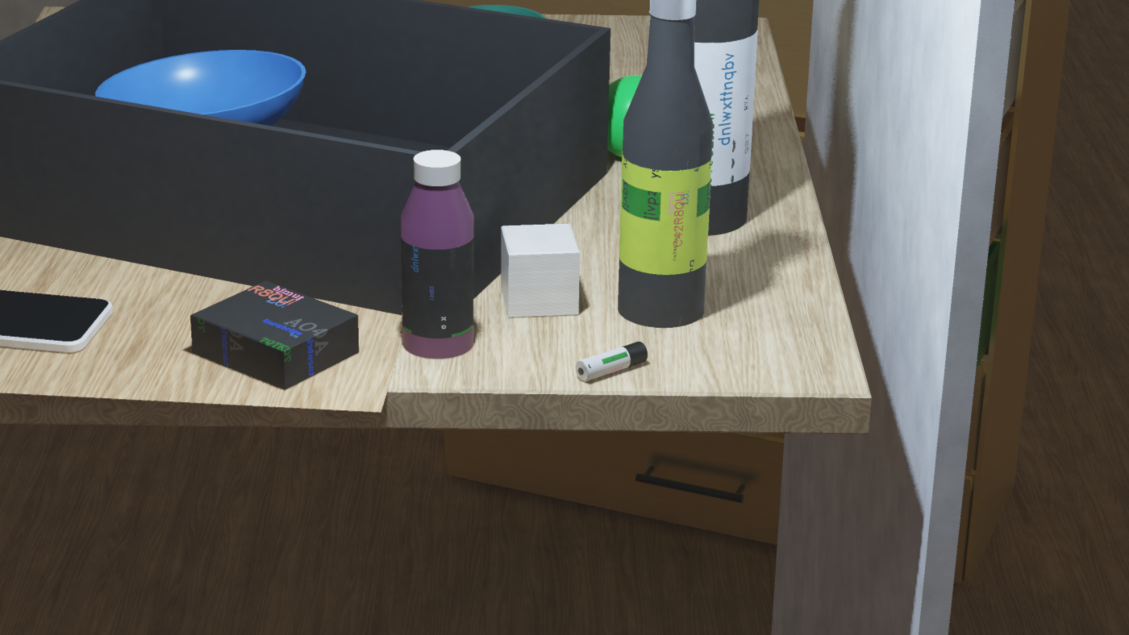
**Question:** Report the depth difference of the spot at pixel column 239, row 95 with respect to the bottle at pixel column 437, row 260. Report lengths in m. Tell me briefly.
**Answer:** About 0.29 metres.

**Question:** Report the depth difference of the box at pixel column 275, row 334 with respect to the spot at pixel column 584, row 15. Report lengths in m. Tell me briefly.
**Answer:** About -0.69 metres.

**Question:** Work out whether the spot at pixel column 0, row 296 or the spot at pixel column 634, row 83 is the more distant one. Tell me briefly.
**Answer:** The spot at pixel column 634, row 83 is deeper.

